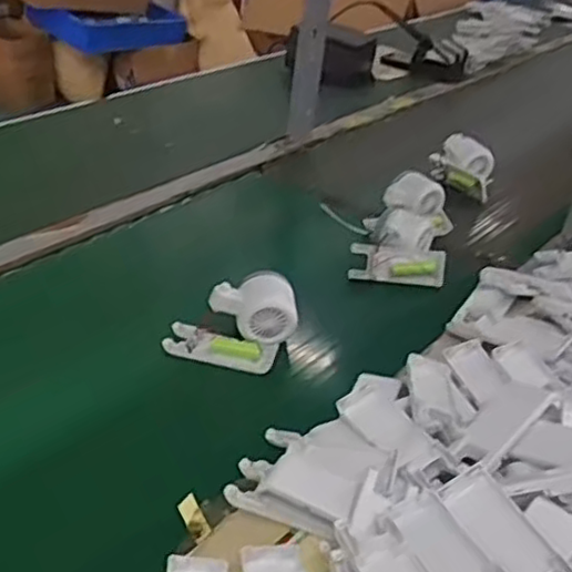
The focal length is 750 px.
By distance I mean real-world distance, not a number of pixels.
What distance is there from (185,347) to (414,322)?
0.303 meters

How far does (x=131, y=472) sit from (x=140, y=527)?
1.77 inches

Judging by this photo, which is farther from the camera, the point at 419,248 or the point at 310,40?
the point at 310,40

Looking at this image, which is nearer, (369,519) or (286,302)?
(369,519)

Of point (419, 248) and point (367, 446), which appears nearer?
point (367, 446)

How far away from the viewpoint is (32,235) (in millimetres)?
856

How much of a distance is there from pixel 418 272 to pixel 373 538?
0.416m

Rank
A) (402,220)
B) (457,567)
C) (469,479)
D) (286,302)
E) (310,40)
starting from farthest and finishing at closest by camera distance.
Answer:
(310,40)
(402,220)
(286,302)
(469,479)
(457,567)

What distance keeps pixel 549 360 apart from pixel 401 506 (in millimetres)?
257

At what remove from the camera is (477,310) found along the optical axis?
74.7 centimetres

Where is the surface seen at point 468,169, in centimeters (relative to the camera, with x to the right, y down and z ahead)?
(25.7, -16.5, 109.0)

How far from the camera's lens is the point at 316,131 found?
122.8 centimetres

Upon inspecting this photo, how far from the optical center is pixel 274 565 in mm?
481

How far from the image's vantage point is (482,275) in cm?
80.9

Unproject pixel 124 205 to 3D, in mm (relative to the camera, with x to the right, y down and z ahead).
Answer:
(-212, -105, 971)

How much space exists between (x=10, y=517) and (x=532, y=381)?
17.80 inches

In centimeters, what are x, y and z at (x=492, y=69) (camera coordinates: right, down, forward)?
(44.3, -46.6, 167.4)

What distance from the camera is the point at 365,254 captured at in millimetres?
855

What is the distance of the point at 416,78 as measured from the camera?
1.489 metres

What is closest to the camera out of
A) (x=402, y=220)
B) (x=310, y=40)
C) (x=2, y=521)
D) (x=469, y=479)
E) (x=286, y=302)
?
(x=469, y=479)

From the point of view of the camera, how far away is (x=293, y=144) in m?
1.153

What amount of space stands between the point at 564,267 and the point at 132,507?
546mm

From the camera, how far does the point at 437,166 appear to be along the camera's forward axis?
1.103m
